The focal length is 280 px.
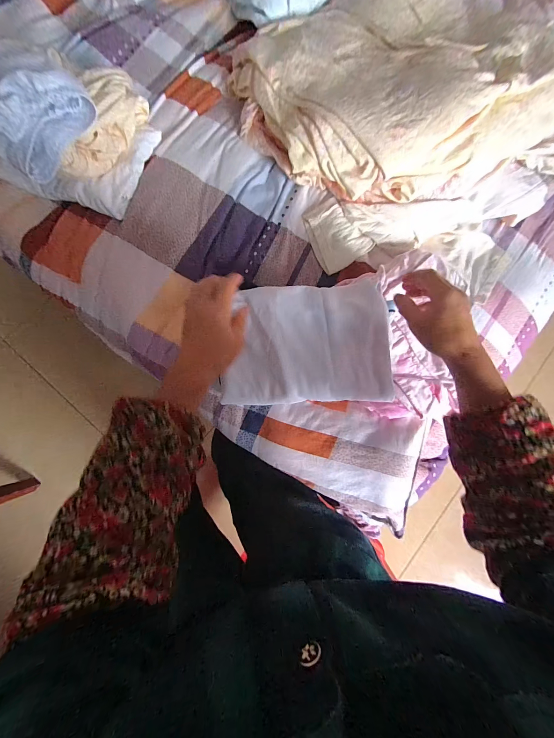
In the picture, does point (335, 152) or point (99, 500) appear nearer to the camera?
point (99, 500)

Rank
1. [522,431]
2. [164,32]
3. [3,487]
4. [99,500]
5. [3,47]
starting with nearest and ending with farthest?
[99,500] < [522,431] < [3,47] < [164,32] < [3,487]

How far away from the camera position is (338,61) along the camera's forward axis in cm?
46.7

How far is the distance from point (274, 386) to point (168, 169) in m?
0.444

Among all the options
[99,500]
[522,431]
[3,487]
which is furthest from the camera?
[3,487]

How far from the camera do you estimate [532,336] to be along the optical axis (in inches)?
21.89

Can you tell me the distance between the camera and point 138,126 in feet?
1.624

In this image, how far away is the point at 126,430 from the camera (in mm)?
261

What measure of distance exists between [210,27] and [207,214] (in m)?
0.405

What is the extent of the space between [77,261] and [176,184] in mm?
225

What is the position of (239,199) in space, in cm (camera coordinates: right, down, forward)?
(-6.9, -30.9, 50.8)

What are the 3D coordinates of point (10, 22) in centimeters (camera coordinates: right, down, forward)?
(-54.9, -71.6, 57.4)

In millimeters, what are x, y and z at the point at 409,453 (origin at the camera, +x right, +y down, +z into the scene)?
(201, 128, 422)

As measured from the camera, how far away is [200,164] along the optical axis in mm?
508

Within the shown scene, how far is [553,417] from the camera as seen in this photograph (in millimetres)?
1152

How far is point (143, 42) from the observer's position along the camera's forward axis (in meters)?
0.548

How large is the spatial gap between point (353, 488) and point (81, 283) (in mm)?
575

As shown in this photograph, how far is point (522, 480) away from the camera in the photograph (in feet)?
0.882

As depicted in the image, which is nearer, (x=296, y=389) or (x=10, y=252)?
(x=296, y=389)

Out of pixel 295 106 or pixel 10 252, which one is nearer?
pixel 295 106

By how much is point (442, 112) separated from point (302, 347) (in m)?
0.402

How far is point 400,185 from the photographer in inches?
18.24

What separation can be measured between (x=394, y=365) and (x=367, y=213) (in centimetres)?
26.8
